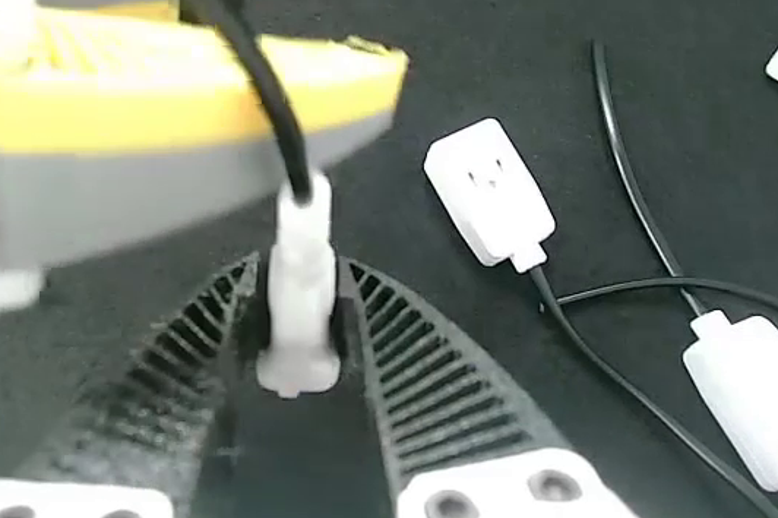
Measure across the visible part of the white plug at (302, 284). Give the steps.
Real size ≈ 1.3 cm
Edge pixels: (268, 284), (335, 284)
Size in the image = 335 - 268 = 67 px
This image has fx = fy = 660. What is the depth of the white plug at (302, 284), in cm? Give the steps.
Distance = focal length · real size / size in the image = 660 · 1.3 / 67 = 12.8 cm
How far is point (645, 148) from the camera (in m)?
0.26
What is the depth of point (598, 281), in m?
0.23
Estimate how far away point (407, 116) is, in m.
0.26
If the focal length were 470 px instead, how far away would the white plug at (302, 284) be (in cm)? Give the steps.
Distance = focal length · real size / size in the image = 470 · 1.3 / 67 = 9.1 cm
